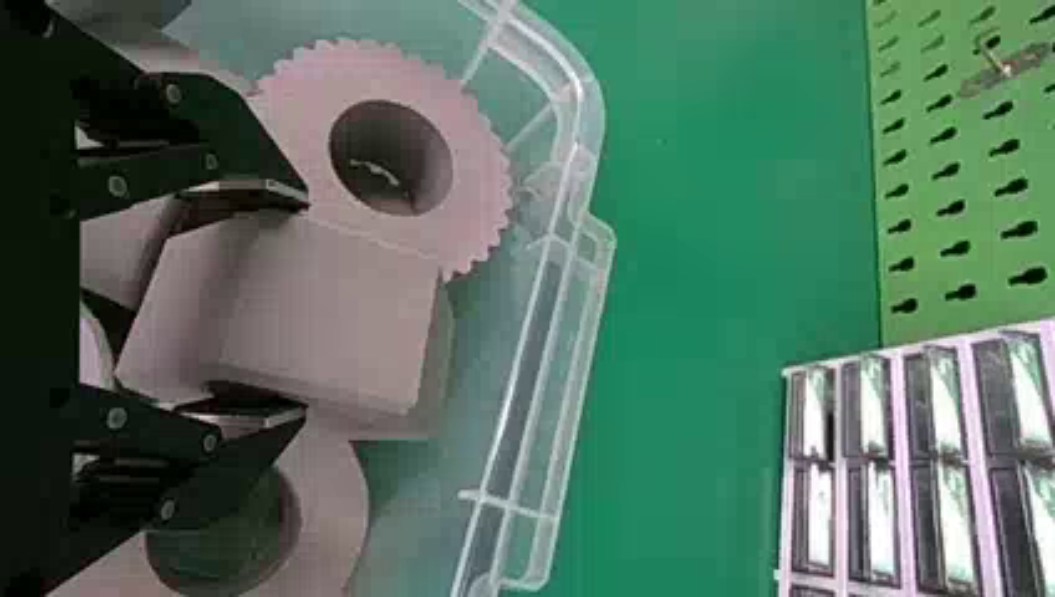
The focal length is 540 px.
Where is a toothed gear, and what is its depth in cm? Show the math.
Pixel: (362, 108)
Edges: (260, 89), (509, 203)
Apparent span = √((509 - 260)² + (203 - 89)²) = 274 px
Physical span ≈ 10.2 cm
Distance = focal length × physical span / apparent span = 540 × 10.2 / 274 = 20.1 cm
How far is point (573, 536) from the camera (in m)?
0.33
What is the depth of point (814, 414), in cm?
40.5
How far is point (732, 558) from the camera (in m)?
0.38
